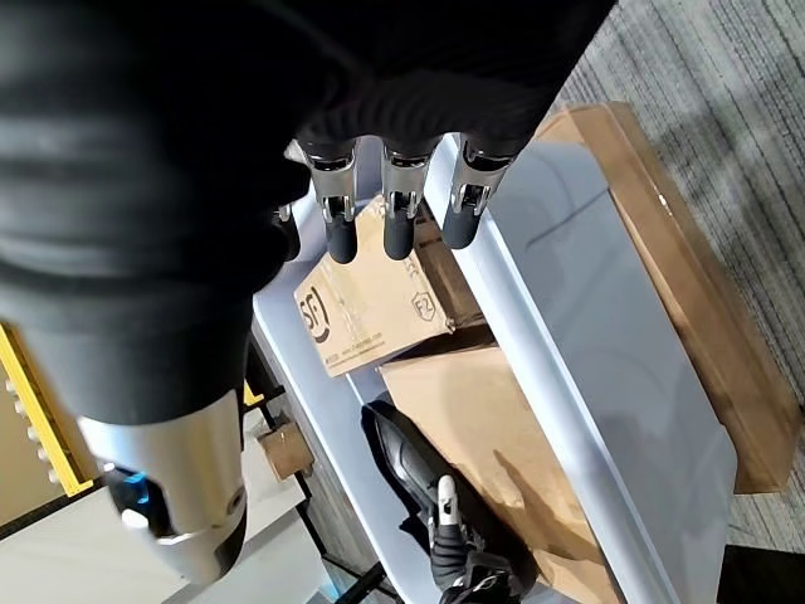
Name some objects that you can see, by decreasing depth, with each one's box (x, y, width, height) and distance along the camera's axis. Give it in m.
cardboard box: [537, 103, 264, 390]; 0.411 m
cardboard box: [381, 346, 239, 258]; 0.391 m
cardboard box: [294, 196, 189, 180]; 0.382 m
white plastic bin: [254, 137, 482, 467]; 0.296 m

